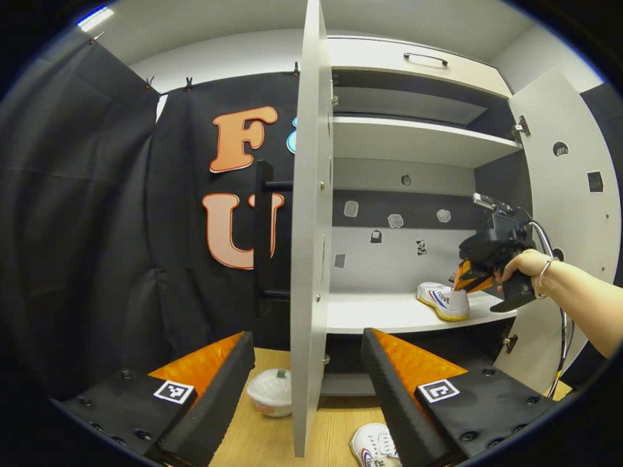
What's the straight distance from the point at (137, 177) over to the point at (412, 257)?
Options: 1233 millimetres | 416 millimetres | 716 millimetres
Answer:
1233 millimetres
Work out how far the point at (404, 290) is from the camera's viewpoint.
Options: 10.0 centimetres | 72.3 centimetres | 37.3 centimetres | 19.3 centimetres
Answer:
72.3 centimetres
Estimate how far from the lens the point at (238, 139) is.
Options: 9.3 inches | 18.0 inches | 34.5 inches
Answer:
34.5 inches
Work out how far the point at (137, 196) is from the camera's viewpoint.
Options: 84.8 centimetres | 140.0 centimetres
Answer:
84.8 centimetres
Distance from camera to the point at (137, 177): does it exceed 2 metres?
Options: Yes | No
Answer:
No
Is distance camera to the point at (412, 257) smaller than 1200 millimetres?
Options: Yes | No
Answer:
Yes
